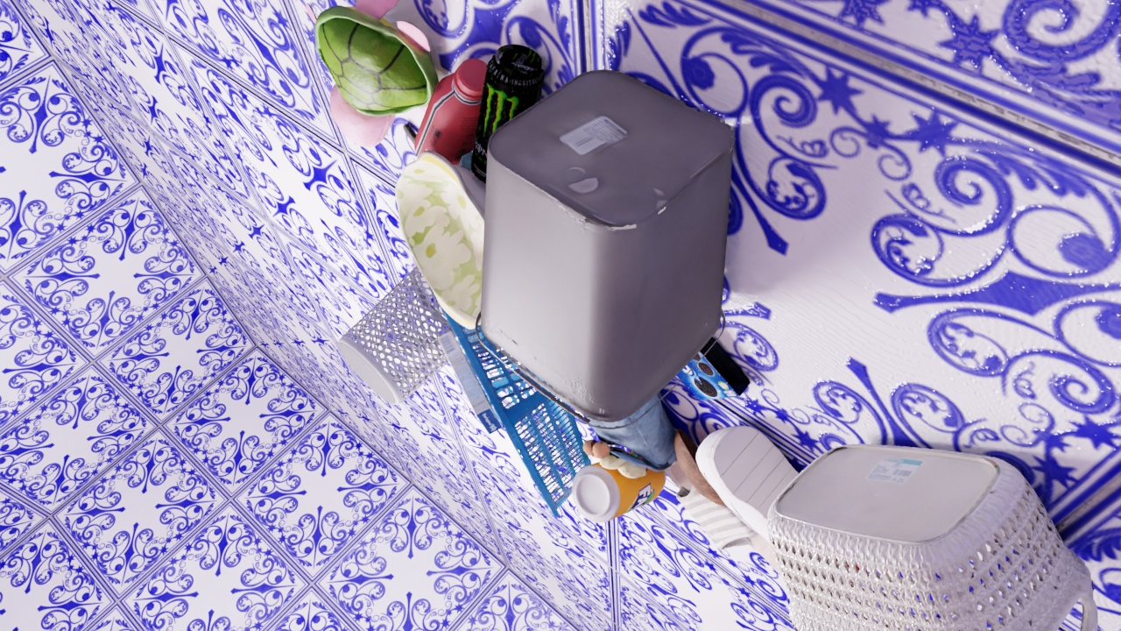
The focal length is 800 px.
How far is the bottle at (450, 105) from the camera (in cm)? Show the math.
Edges: (473, 58), (449, 162)
Physical span parallel to the image plane ≈ 11.1 cm
Span in the image = √((473 − 449)² + (162 − 58)²) = 107 px
Depth = focal length × physical span / span in the image = 800 × 11.1 / 107 = 83.0 cm
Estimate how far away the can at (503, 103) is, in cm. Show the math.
Edges: (507, 44), (483, 182)
Physical span parallel to the image plane ≈ 13.2 cm
Span in the image = √((507 − 483)² + (182 − 44)²) = 140 px
Depth = focal length × physical span / span in the image = 800 × 13.2 / 140 = 75.4 cm
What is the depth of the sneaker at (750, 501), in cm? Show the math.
Edges: (745, 425), (720, 547)
Physical span parallel to the image plane ≈ 14.5 cm
Span in the image = √((745 − 720)² + (547 − 425)²) = 125 px
Depth = focal length × physical span / span in the image = 800 × 14.5 / 125 = 92.8 cm
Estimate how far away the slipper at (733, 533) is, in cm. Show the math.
Edges: (666, 483), (786, 589)
Physical span parallel to the image plane ≈ 21.5 cm
Span in the image = √((786 − 666)² + (589 − 483)²) = 160 px
Depth = focal length × physical span / span in the image = 800 × 21.5 / 160 = 107.5 cm
